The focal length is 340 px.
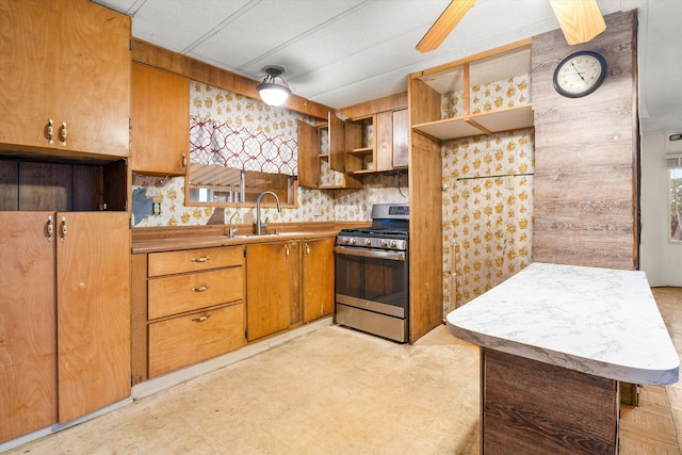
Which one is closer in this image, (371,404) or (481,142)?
(371,404)

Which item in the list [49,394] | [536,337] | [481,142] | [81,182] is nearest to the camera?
[536,337]

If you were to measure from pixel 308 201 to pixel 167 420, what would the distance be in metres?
2.70

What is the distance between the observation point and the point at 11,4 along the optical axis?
1.73 m

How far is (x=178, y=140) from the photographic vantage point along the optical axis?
2.71 meters

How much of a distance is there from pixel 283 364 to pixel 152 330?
1.01 m

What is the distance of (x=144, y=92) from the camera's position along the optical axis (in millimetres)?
2520

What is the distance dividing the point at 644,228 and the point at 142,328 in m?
7.13

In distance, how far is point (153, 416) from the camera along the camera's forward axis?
2.04m

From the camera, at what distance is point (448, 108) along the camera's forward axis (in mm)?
3619

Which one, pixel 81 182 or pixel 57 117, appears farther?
pixel 81 182

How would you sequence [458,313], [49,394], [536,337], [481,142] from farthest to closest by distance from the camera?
[481,142] → [49,394] → [458,313] → [536,337]

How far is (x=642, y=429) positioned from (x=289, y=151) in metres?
3.70

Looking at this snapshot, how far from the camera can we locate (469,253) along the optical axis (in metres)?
3.50

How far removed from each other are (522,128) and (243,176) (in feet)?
9.11

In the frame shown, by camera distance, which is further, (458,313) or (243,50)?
(243,50)

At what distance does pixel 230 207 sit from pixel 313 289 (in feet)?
3.84

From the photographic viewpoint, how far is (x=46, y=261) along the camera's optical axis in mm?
1855

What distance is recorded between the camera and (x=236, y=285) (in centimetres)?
271

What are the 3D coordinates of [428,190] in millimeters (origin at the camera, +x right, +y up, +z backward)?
(885, 375, -3393)

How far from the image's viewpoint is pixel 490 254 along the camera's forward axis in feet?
11.0

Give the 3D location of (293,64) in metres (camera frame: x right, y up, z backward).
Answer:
(-0.41, 1.42, -2.93)

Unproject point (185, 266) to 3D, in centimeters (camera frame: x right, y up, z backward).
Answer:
(-111, -28, -242)
